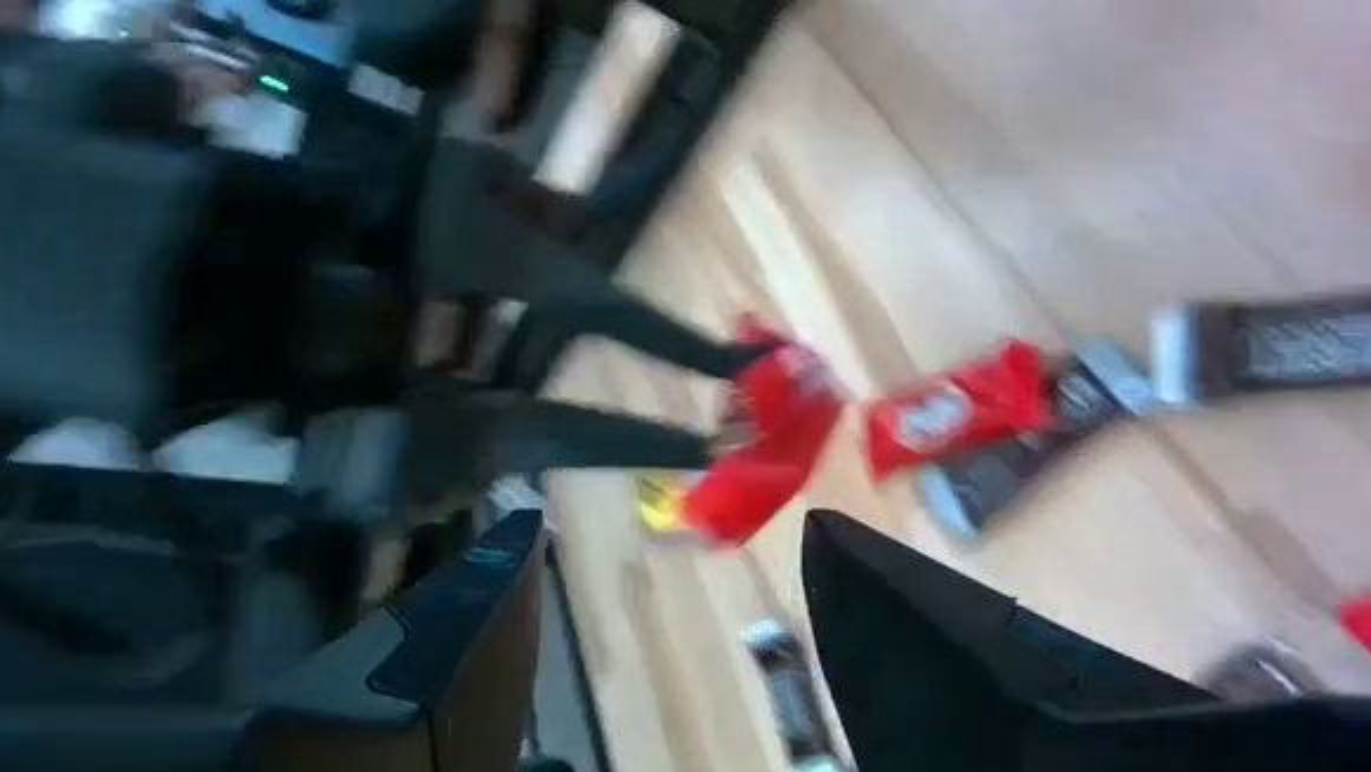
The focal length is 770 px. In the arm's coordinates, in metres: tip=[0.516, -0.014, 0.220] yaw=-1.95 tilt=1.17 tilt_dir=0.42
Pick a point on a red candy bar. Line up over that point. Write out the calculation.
Red candy bar: pixel (978, 404)
Where the gripper would land: (1322, 619)
Error right in the picture ≈ -0.078 m
Error up in the picture ≈ 0.084 m
Picture right, in the arm's axes = (cos(yaw), sin(yaw)) = (cos(-1.95), sin(-1.95)) = (-0.370, -0.929)
Picture up, in the arm's axes = (-sin(yaw), cos(yaw)) = (0.929, -0.370)
Move = error right × picture right + error up × picture up = -0.078 × (-0.370, -0.929) + 0.084 × (0.929, -0.370) = (0.107, 0.041) m
Target = tip + move = (0.516, -0.014) + (0.107, 0.041) = (0.623, 0.027) m
Distance to move = √(0.107² + 0.041²) = 0.115 m
Lined up before the move (within 0.02 m)? 0.115 ≥ 0.02, so no
